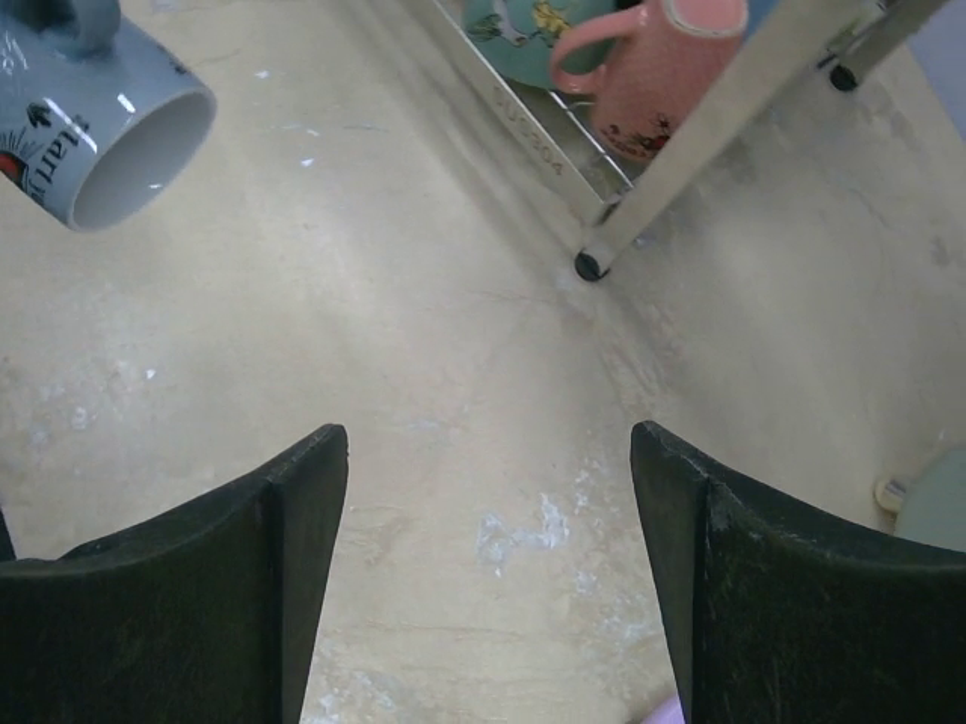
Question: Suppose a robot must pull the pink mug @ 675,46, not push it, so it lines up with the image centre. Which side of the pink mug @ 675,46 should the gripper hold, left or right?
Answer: Left.

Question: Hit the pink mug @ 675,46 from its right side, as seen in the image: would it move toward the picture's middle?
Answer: Yes.

